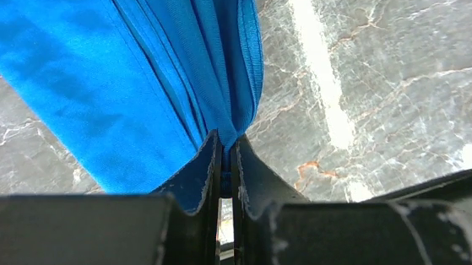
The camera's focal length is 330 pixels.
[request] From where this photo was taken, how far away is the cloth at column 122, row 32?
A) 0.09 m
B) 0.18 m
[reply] B)
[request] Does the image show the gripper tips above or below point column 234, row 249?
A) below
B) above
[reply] B)
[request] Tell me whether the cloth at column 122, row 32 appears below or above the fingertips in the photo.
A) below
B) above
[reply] B)
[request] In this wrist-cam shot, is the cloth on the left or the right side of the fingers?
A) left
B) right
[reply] A)
